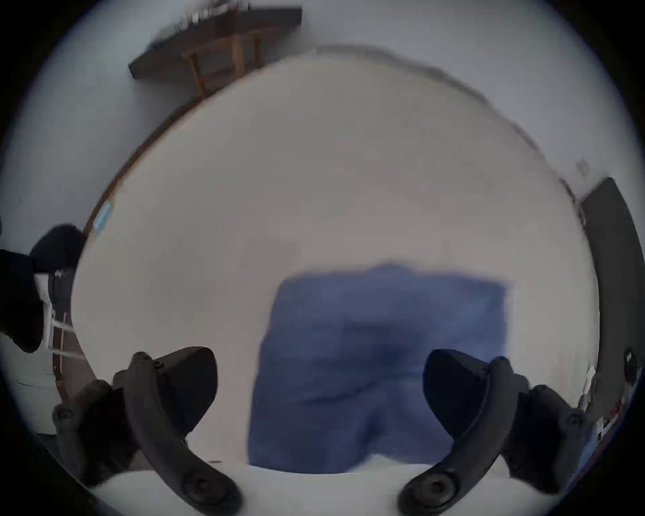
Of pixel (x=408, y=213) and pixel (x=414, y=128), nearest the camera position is pixel (x=408, y=213).
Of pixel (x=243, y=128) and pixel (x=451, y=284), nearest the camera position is pixel (x=451, y=284).
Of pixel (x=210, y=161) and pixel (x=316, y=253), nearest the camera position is pixel (x=316, y=253).
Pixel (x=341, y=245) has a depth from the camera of 23.3 centimeters.
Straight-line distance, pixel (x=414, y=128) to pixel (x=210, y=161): 47.5 centimeters.
